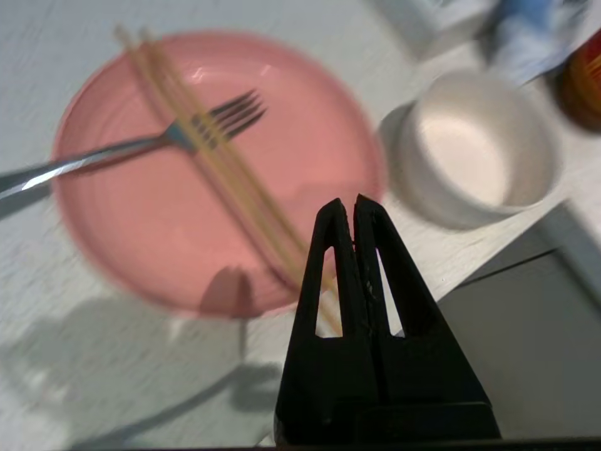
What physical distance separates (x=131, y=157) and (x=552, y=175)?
0.29 metres

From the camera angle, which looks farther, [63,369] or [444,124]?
[444,124]

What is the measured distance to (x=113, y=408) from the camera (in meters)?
0.23

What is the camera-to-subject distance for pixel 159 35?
1.066ft

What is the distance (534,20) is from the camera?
313 mm

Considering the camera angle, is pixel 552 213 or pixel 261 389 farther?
pixel 552 213

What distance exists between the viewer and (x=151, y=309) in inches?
10.02

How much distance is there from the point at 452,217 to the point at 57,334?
26.7 cm

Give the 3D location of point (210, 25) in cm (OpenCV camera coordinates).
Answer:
(-7.3, -16.1, 33.2)

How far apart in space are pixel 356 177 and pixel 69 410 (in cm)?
22.4

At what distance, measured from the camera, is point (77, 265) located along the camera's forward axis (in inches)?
10.11

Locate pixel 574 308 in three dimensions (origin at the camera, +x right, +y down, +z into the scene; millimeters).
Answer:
(260, 79, 370)

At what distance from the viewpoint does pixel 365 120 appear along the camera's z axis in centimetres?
29.0

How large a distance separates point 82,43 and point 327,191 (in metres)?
0.22

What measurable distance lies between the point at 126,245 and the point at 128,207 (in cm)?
2.7

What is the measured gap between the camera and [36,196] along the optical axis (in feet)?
0.88

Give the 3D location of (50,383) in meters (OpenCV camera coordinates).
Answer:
(-0.139, 0.088, 0.230)

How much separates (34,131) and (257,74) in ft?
0.52

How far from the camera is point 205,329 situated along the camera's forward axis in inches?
10.07

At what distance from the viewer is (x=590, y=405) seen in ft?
1.39
